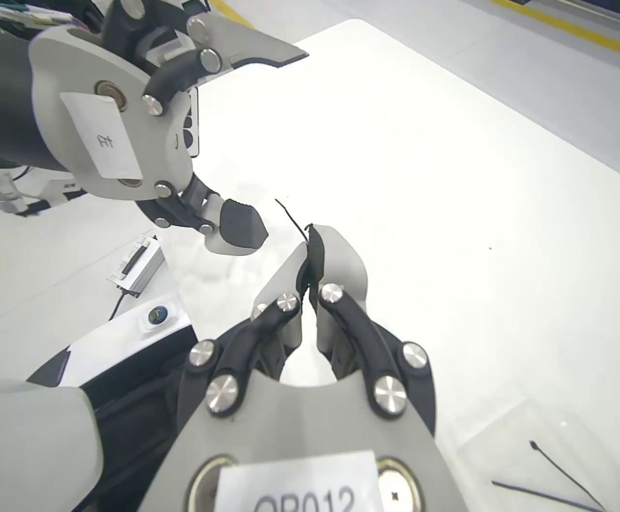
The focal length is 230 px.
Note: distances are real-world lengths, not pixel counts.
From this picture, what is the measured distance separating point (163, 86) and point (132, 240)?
1.37 meters

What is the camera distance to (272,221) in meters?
0.32

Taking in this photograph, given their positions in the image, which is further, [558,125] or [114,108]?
[558,125]

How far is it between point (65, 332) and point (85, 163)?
1.46 m

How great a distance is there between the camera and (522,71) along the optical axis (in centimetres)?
130.3

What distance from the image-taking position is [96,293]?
1.06m

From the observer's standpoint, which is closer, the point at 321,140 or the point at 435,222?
the point at 435,222

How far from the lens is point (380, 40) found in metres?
0.46

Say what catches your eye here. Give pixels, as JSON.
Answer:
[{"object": "black zip tie", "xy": [291, 218]}]

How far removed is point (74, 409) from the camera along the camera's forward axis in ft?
1.00

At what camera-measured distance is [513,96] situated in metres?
1.25

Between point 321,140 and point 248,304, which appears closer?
point 248,304

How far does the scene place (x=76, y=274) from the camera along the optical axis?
1114mm

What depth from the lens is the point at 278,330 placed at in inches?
3.35

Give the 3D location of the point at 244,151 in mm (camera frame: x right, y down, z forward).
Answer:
(-115, -159, 371)

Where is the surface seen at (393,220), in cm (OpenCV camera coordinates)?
(11.3, -3.4, 30.2)

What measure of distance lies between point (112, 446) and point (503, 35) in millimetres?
2672

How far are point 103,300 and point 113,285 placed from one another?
0.08 metres
